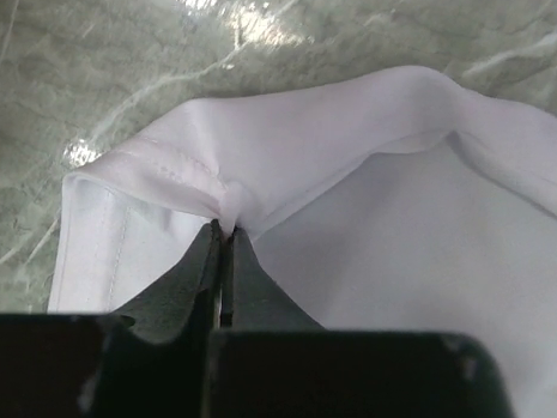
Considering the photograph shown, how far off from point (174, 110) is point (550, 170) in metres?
0.119

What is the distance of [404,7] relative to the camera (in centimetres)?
14.2

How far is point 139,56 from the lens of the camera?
0.147 metres

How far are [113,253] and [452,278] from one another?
11.7 centimetres

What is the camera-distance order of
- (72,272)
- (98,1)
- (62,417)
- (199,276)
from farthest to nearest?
(72,272)
(98,1)
(199,276)
(62,417)

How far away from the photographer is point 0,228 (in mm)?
163

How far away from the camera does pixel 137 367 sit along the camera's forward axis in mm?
45

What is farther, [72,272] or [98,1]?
[72,272]

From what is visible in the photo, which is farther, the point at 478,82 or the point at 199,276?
the point at 478,82

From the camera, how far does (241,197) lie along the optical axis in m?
0.150

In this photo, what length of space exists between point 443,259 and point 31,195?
14.4 cm

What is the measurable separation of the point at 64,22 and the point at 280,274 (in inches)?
4.37

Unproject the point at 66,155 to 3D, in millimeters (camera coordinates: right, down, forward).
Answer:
(-73, -19, 156)

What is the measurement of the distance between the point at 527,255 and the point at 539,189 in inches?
0.91

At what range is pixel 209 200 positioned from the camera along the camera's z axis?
0.151m

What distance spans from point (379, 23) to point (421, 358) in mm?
131

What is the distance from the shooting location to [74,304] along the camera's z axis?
0.554ft

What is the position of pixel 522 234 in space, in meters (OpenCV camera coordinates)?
(0.079, 0.008, 0.158)

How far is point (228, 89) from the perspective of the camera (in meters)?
0.150

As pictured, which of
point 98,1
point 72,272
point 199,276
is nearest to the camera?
point 199,276

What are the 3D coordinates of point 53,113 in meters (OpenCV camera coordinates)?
(-0.076, -0.032, 0.152)

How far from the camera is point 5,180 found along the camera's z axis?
0.159 m

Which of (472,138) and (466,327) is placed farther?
(466,327)
